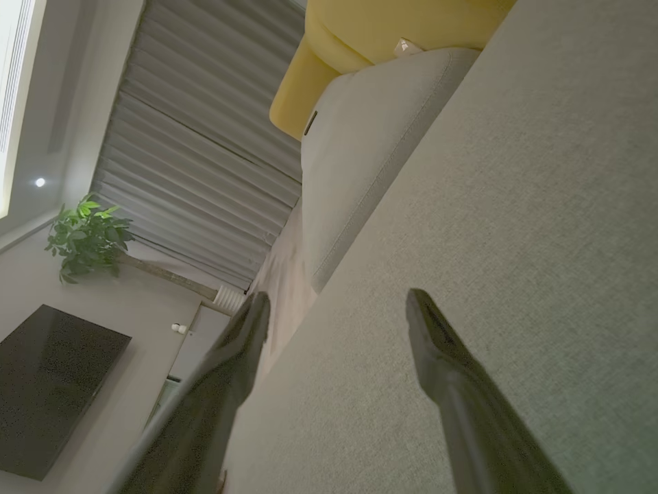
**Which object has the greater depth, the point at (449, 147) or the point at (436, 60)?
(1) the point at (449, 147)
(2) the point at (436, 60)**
2

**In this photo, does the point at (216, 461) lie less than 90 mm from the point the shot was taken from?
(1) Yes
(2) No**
1

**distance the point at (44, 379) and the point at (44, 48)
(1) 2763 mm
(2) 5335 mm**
1

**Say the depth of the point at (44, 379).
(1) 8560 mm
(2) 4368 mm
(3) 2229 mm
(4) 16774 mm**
3

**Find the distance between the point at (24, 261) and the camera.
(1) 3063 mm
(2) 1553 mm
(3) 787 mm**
1

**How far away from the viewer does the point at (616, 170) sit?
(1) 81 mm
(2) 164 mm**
2

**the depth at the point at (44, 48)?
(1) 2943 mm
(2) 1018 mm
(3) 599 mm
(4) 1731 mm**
1

